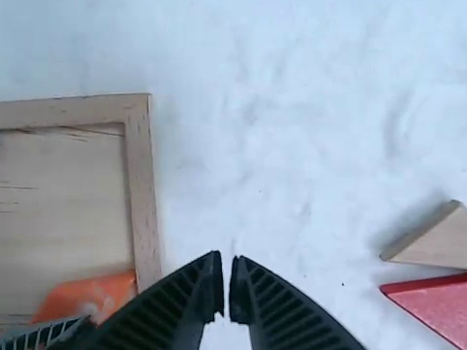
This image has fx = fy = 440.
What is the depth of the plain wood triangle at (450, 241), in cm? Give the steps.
True span ≈ 2.3 cm
Edge pixels: (448, 266), (454, 201)
Span in the image = √((454 - 448)² + (266 - 201)²) = 65 px
Depth = focal length × true span / span in the image = 440 × 2.3 / 65 = 15.6 cm
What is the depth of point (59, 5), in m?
0.16
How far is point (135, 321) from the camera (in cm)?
10.0
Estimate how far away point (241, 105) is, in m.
0.16
